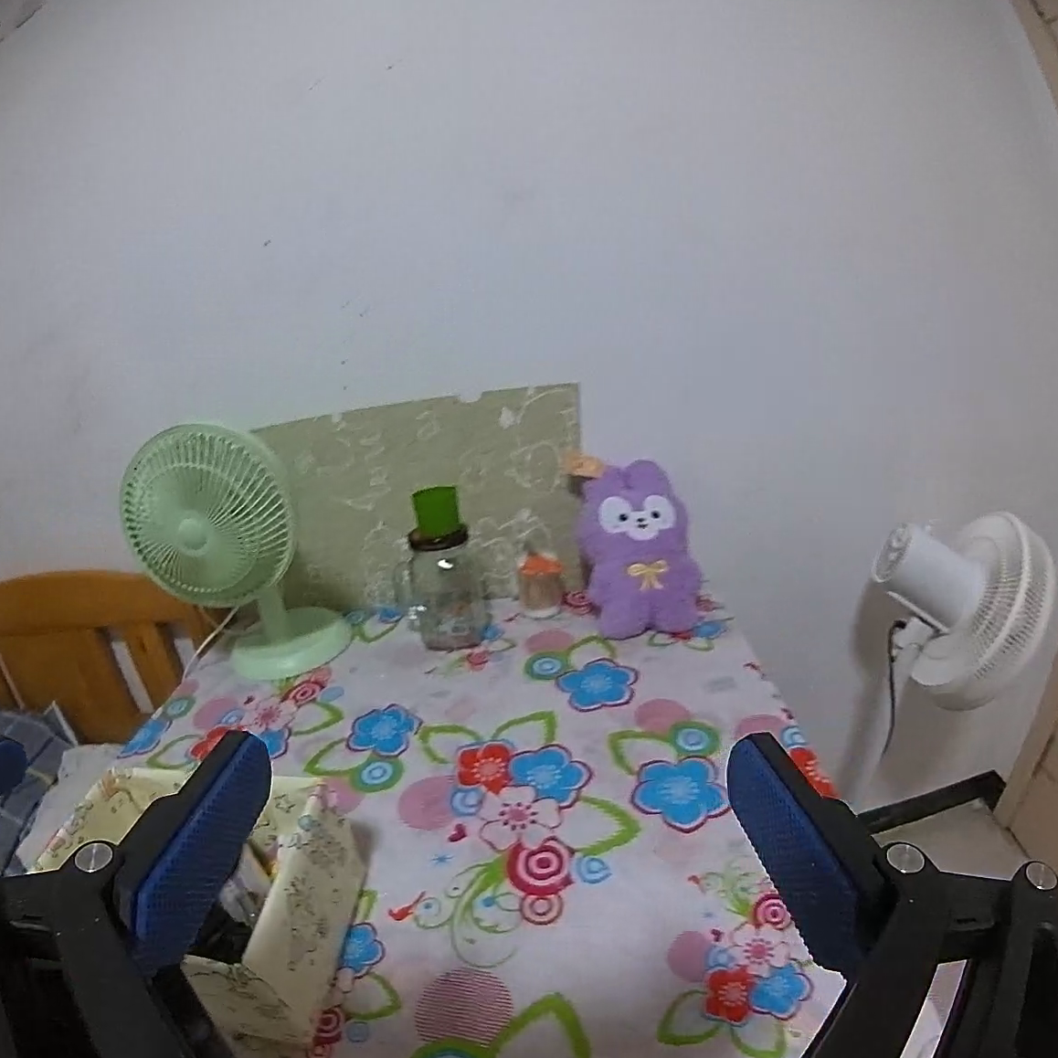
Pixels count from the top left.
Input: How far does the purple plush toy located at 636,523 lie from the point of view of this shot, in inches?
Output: I'd estimate 25.5in.
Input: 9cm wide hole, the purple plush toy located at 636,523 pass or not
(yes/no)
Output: No.
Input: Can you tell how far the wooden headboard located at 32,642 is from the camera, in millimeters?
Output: Roughly 846mm.
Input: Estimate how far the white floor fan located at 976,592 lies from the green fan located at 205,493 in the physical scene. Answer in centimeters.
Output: roughly 94.0cm
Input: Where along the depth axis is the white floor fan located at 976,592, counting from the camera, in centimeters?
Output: 54.3cm from the camera.
